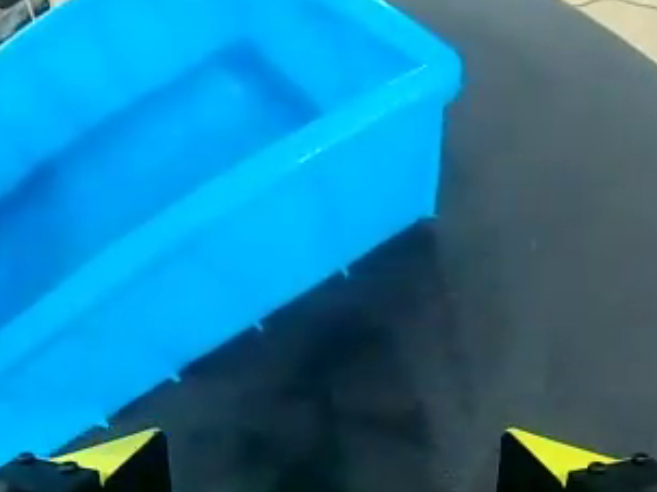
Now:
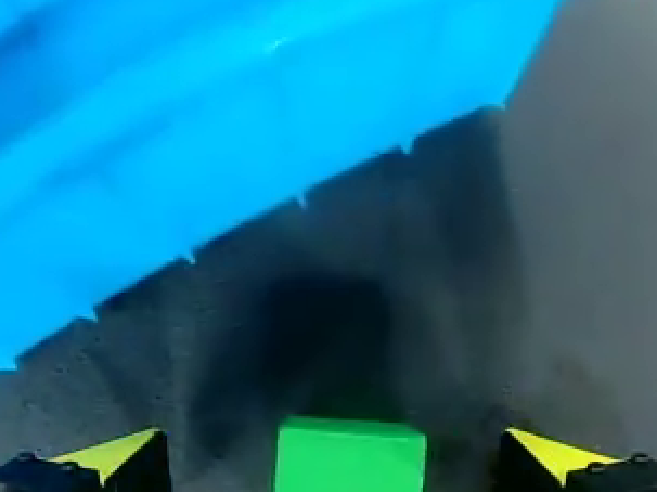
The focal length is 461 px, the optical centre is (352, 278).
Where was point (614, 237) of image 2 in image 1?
[550, 320]
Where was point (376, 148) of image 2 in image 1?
[318, 276]
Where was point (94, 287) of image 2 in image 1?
[104, 403]
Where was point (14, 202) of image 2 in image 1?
[27, 344]
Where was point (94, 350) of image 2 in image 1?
hidden
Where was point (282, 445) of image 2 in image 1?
out of view
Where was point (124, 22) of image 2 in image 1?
[119, 172]
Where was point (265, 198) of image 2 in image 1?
[231, 325]
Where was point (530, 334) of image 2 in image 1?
[466, 422]
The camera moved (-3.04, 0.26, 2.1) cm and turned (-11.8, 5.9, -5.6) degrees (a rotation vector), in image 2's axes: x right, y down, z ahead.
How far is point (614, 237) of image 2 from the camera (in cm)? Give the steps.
In image 1: (550, 320)
Lens distortion: too large to triangulate
Estimated depth ≈ 12.2 cm
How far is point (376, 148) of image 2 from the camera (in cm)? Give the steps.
In image 1: (318, 276)
Lens distortion: small
With the camera's turn undone = (318, 276) rotated by (11.8, -5.9, 5.6) degrees = (273, 173)
Disparity in x = 273 - 376 = -103 px
Pixels from centre = 273 - 352 = -79 px
Depth = (focal length · move right - pixels from centre · move ahead) / disparity = (461 · (-3.04) - (-79) · 2.1) / (-103) = (-1401.44 - (-165.9)) / (-103) = -1235.54 / (-103) = 12.0 cm
